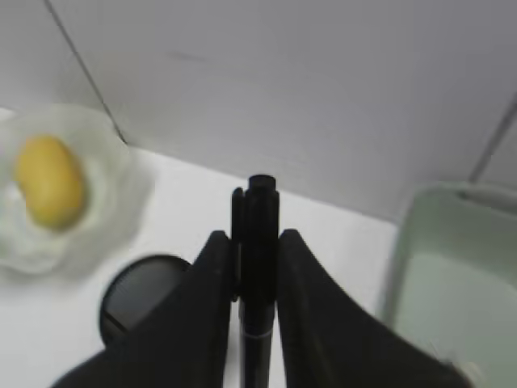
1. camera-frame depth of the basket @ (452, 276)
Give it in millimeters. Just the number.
371
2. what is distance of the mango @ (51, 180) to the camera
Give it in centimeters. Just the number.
40.9
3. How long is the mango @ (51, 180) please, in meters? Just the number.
0.104
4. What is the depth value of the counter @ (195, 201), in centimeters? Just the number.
43.3
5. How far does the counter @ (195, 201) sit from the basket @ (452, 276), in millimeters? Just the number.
266
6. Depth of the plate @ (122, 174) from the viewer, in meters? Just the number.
0.456
